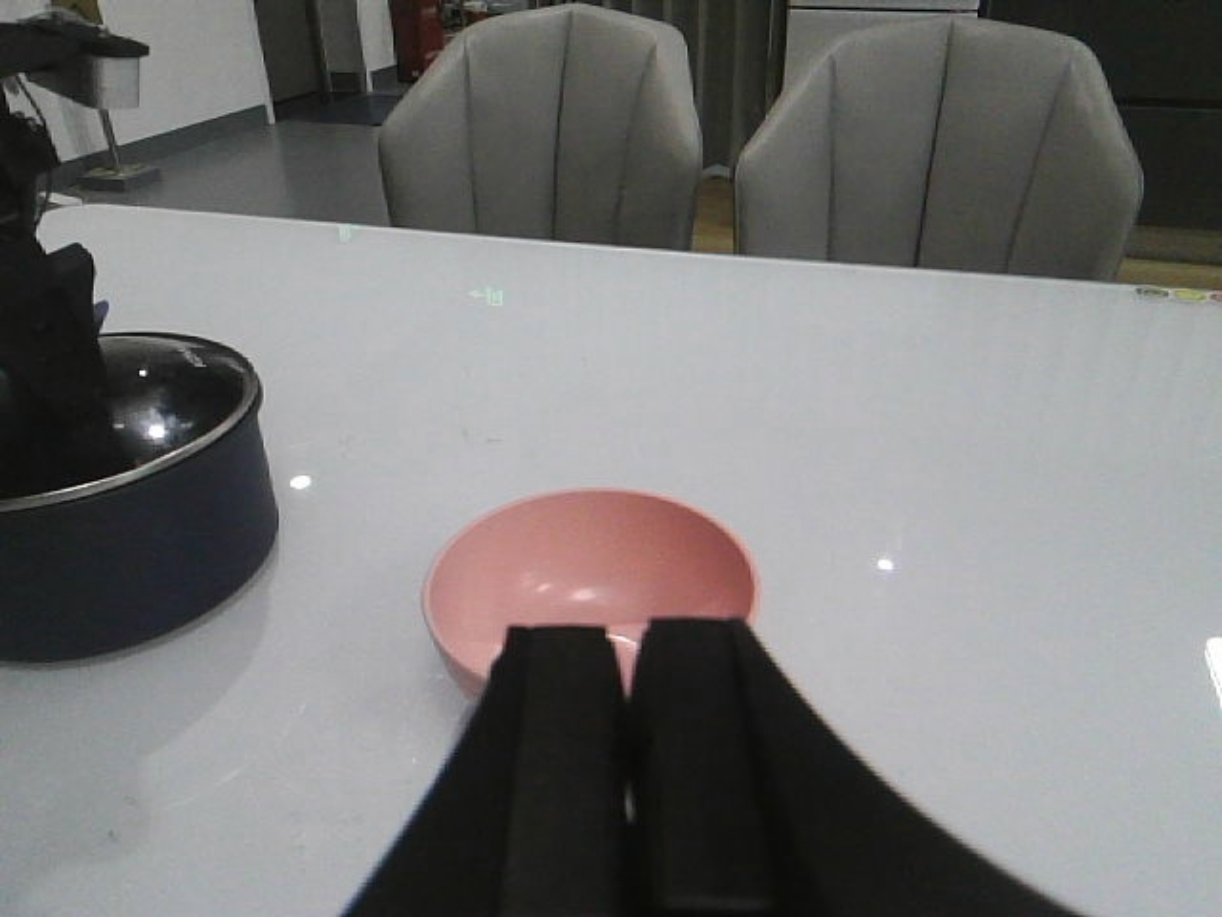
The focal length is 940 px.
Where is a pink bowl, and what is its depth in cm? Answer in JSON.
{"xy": [608, 558], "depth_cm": 43.5}
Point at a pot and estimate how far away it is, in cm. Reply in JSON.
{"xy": [117, 554], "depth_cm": 40.6}
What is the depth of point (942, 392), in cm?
64.9
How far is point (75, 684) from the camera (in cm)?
41.6
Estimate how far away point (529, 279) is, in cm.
85.6
